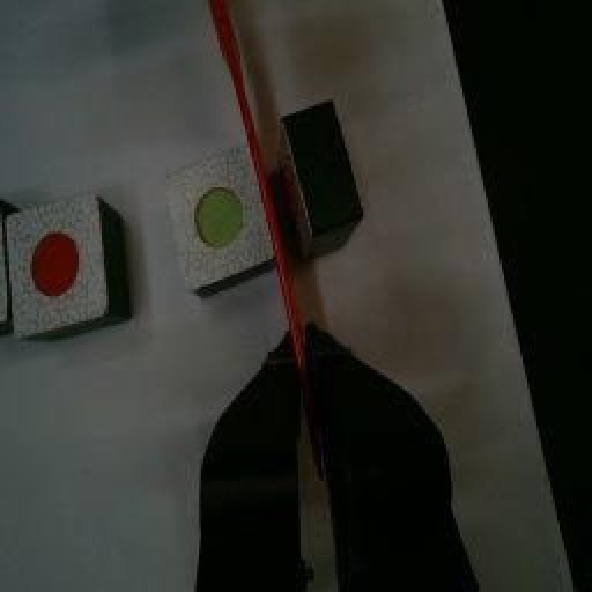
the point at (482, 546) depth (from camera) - 14.9 centimetres
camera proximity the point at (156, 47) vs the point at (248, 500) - The point at (248, 500)
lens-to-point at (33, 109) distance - 15.3 centimetres
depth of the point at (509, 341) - 15.5 centimetres
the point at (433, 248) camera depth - 15.6 centimetres
